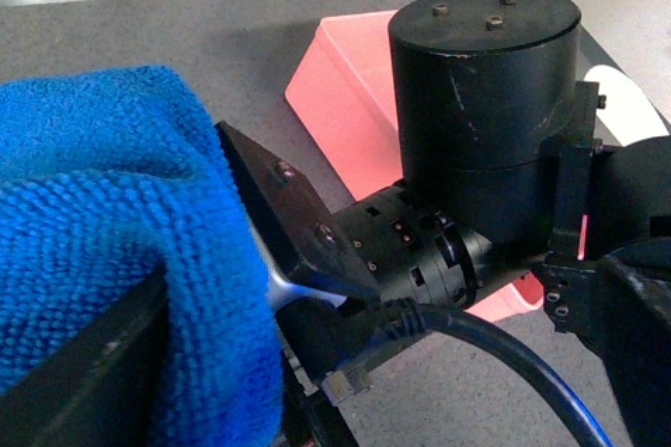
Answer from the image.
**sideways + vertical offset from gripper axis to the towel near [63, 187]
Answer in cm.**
5.3 left, then 2.0 up

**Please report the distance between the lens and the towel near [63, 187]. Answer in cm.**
9.1

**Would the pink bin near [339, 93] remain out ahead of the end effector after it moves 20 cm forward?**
yes

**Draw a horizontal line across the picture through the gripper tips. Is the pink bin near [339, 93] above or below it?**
above

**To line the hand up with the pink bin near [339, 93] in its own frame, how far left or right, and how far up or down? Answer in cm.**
0.6 left, then 13.5 down

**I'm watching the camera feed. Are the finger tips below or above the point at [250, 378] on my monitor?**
above

